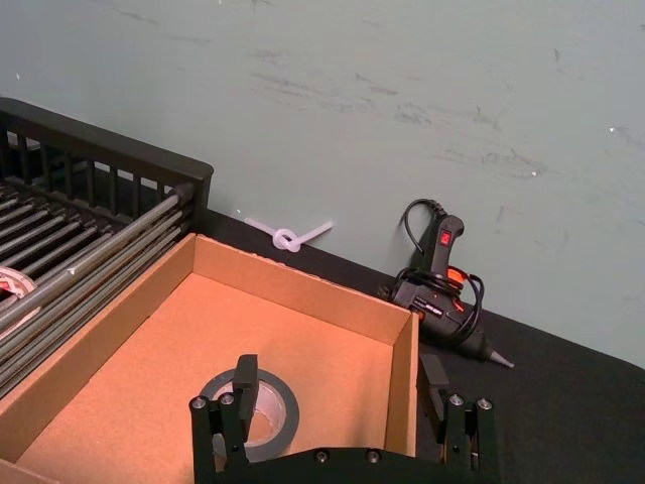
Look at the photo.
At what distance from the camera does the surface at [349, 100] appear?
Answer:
353 mm
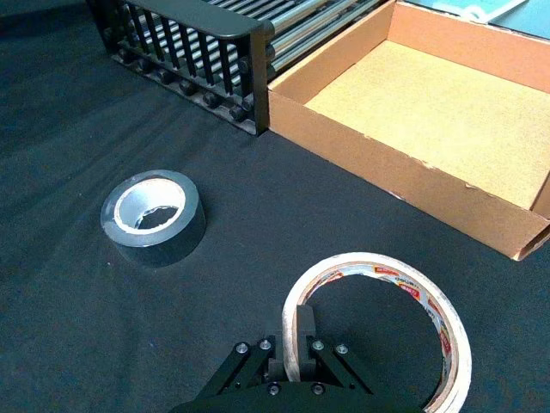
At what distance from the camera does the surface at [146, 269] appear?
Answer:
204 mm
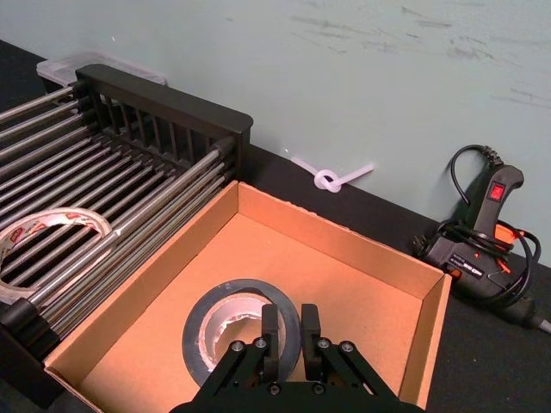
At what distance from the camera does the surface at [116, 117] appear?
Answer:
385 mm
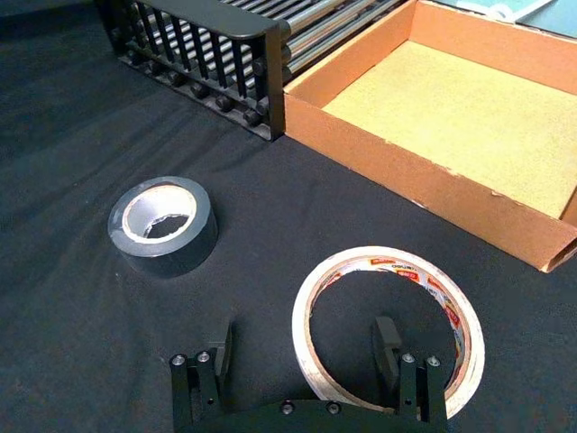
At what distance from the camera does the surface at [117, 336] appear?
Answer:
185 mm
